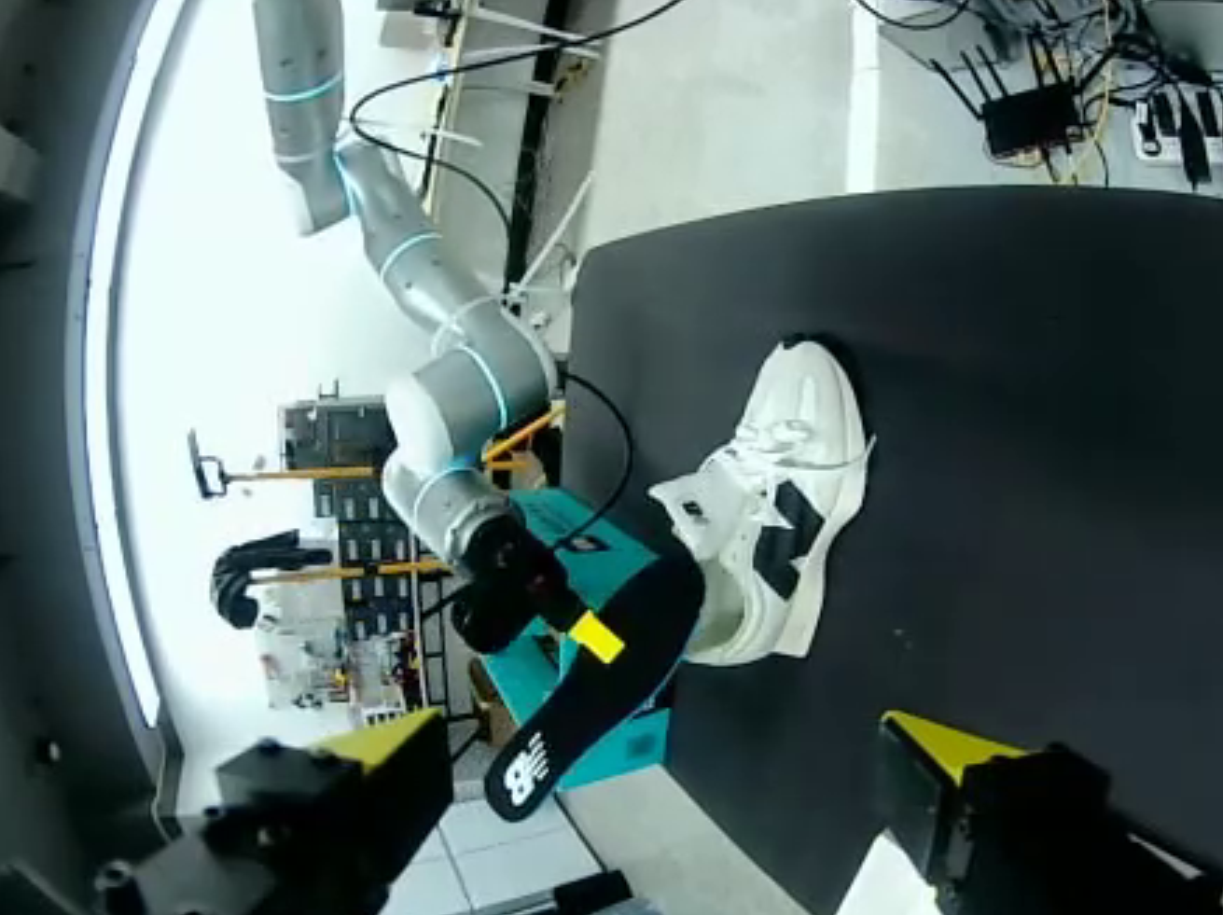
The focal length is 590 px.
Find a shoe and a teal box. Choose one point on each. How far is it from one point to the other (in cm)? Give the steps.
Shoe: pixel (765, 507), depth: about 45.4 cm
Teal box: pixel (603, 558), depth: about 71.0 cm
Gap across the image: about 16.0 cm
Depth gap = 71.0 - 45.4 = 25.6 cm
Straight-line distance = sqrt(gap across the image^2 + depth gap^2) = sqrt(16.0^2 + 25.6^2) = 30.2 cm
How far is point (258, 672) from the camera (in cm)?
304.6
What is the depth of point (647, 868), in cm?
245.9
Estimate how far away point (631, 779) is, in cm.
253.0
